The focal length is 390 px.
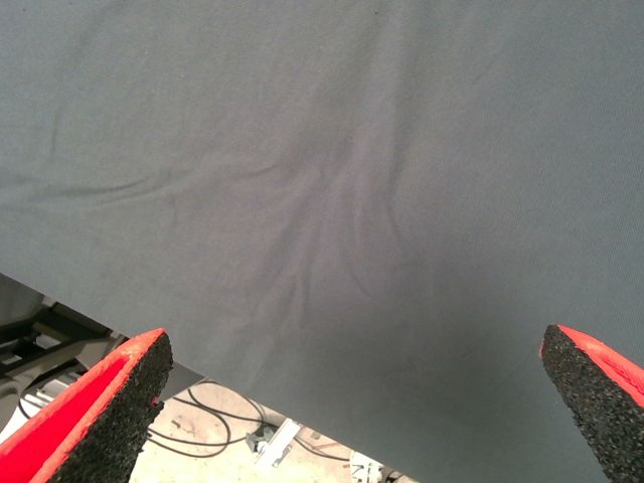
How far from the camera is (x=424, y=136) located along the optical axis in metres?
0.208

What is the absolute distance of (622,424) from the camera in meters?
0.072

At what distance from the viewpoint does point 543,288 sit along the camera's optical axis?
0.224 metres

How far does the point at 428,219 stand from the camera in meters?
0.218

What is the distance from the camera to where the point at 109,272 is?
229 millimetres

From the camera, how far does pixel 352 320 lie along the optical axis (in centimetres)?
23.3

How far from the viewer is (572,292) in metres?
0.224

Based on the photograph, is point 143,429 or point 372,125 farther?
point 372,125

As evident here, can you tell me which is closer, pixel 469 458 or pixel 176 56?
pixel 176 56

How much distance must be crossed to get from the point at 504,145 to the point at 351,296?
0.390 ft

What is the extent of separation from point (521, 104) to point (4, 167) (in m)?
0.288

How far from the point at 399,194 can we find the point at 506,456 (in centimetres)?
18.3

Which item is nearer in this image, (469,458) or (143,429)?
(143,429)

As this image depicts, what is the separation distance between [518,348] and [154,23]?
273mm

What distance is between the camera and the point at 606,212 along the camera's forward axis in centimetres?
21.4

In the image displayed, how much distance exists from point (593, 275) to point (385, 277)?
120 millimetres

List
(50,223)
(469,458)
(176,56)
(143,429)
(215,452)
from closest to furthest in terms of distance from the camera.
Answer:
(143,429), (176,56), (50,223), (469,458), (215,452)

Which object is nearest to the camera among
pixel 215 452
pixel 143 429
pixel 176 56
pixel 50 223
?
pixel 143 429

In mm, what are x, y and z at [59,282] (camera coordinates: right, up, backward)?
(-159, -20, -231)

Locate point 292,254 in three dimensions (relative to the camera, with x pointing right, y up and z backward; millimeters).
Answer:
(-19, -3, -225)

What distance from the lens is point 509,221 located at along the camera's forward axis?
8.54 inches

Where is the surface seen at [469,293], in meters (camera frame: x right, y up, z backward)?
(0.085, -0.026, -0.227)

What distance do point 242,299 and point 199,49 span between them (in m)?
0.139
